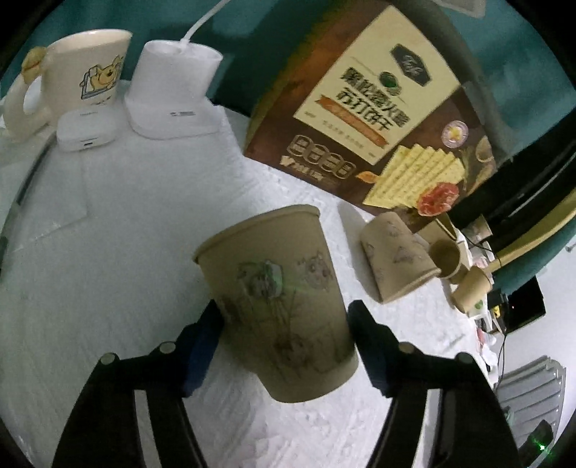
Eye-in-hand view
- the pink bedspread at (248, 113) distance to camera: not visible
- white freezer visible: no
- white textured tablecloth (x, y): (108, 288)
- printed brown paper cup (x, y): (277, 299)
- the cracker box at (371, 119)-to-pixel (435, 301) depth gap: 12.6 centimeters
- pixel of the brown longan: not in the image
